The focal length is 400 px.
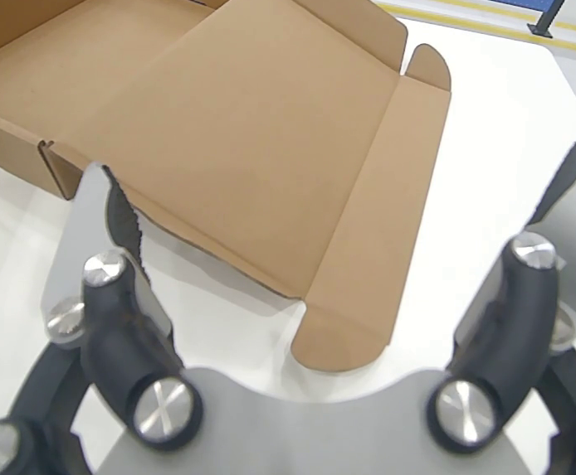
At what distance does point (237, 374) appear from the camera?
275 mm

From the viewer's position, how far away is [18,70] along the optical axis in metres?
0.389

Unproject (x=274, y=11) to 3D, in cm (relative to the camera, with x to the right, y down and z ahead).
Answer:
(-1.7, -24.6, 40.0)

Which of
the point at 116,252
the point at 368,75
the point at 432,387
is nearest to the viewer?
the point at 432,387

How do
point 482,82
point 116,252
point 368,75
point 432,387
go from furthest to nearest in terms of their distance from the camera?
point 482,82
point 368,75
point 116,252
point 432,387

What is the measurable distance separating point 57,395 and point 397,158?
34.2cm

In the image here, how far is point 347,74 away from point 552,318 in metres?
0.382

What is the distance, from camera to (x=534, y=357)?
70mm

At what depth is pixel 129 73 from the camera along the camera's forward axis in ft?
1.317

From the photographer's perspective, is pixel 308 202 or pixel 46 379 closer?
pixel 46 379

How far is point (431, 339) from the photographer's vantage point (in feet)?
0.970

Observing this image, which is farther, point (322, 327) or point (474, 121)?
point (474, 121)

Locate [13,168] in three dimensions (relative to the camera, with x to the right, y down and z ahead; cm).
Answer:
(-21.7, -5.3, 32.0)

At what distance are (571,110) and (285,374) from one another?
0.462m

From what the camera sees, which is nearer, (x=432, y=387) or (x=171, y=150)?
(x=432, y=387)

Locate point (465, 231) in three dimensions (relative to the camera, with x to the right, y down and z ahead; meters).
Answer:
(0.155, -0.004, 0.345)

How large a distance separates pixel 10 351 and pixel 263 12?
361mm

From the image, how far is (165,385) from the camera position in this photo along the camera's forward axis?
0.066 metres

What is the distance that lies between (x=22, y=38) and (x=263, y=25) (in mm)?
269

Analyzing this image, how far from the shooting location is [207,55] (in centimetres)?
34.2

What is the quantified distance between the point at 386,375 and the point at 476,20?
8.280 feet

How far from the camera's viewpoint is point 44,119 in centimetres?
36.1

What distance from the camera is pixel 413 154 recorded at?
379 millimetres
